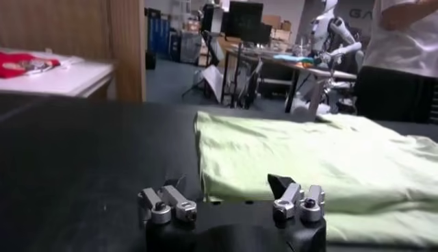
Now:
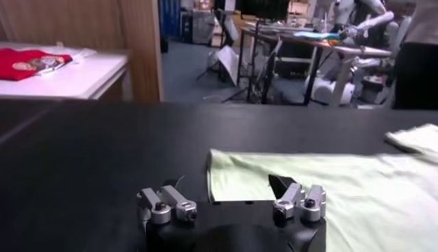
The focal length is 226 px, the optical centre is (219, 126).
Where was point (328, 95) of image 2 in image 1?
[305, 114]
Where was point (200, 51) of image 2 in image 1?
[187, 70]
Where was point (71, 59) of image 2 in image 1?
[59, 64]
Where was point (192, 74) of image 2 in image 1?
[178, 91]
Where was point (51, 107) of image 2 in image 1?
[39, 100]
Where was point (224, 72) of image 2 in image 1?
[209, 89]
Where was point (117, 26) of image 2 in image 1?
[105, 38]
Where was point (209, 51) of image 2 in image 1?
[196, 69]
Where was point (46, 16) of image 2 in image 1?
[36, 25]
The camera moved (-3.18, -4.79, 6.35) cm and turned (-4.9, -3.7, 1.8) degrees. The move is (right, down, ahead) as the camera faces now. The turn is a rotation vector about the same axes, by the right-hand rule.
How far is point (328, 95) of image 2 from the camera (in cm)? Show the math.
In image 1: (305, 114)
Lens distortion: small
Without the rotation = (305, 114) rotated by (4.9, 3.7, -1.8) degrees = (322, 91)
Parallax in x = 322 − 328 = -6 px, too small to triangulate
Depth by eye ≈ 254.9 cm
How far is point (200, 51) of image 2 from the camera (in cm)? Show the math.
In image 1: (187, 70)
Lens distortion: small
Without the rotation = (187, 70) rotated by (4.9, 3.7, -1.8) degrees = (199, 50)
Parallax in x = 199 − 200 = -1 px, too small to triangulate
Depth by eye ≈ 515.8 cm
